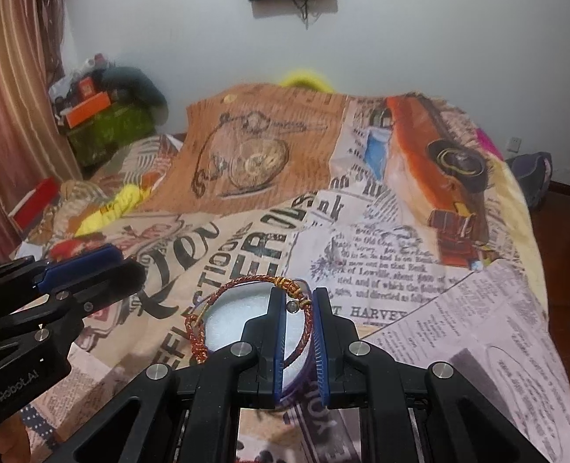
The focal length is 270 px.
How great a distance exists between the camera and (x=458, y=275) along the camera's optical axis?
0.708ft

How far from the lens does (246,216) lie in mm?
347

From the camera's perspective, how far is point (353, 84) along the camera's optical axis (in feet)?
3.86

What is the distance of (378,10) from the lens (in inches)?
34.16

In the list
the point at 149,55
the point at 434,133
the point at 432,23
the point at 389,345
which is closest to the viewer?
the point at 389,345

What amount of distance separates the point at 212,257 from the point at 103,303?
16.6 cm

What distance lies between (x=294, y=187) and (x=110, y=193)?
0.77 meters

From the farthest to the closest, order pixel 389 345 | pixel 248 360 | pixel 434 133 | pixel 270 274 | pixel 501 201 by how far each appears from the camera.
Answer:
pixel 434 133, pixel 501 201, pixel 270 274, pixel 389 345, pixel 248 360

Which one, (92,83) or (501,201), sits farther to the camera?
(92,83)

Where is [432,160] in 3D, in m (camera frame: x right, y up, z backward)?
(0.308, 0.149, -0.493)

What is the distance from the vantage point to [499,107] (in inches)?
38.18

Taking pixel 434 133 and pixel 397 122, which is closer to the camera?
pixel 434 133

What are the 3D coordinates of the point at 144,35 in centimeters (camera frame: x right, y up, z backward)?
(-86.6, 118.5, -115.1)

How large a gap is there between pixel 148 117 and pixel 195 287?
5.577 ft

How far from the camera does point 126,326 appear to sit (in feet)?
0.74

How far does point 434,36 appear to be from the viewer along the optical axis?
0.86 m

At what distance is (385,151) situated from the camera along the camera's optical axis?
509 mm

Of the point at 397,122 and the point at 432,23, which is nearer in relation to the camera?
the point at 397,122

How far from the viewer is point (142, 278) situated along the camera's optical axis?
5.02 inches

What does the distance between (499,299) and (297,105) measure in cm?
60.7

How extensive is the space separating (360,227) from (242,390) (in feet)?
0.78

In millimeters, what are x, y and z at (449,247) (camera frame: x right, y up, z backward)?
(172, -17, -245)

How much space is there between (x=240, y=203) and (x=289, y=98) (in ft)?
1.16
